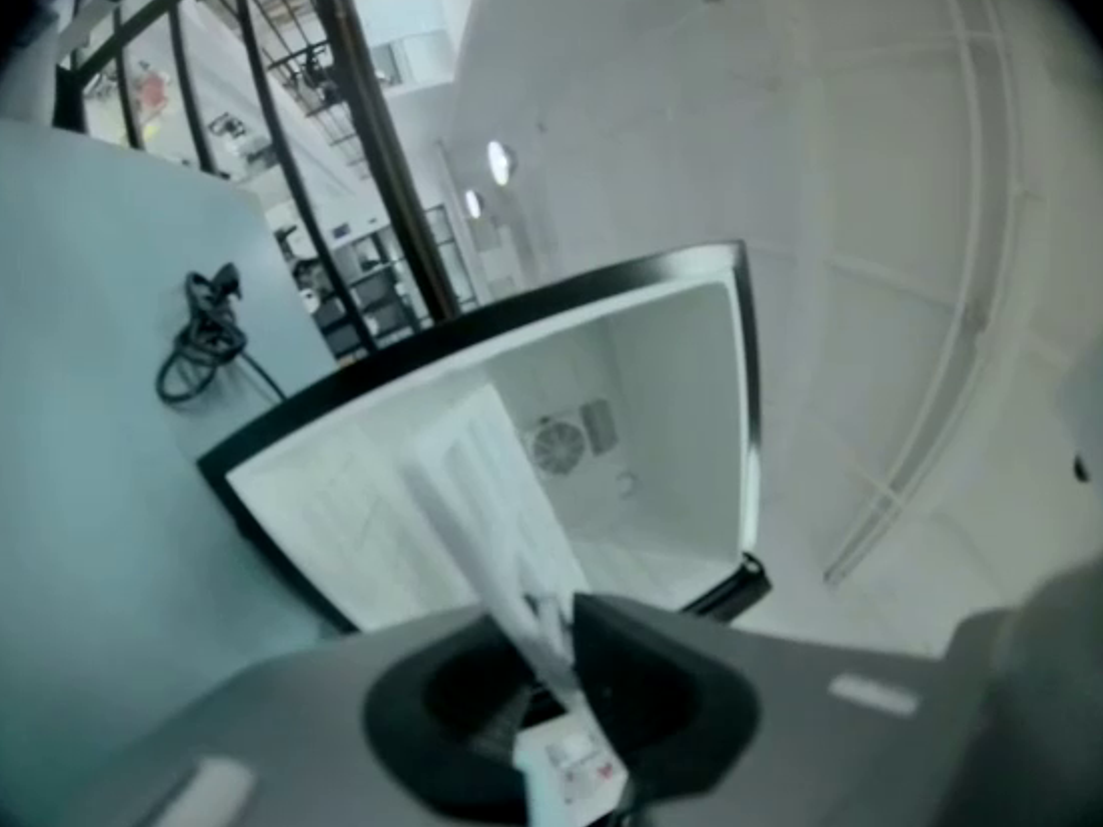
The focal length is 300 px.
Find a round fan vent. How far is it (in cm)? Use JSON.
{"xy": [559, 441], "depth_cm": 43.6}
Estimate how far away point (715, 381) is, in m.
0.27
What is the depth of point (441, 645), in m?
0.06
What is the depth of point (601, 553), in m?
0.46
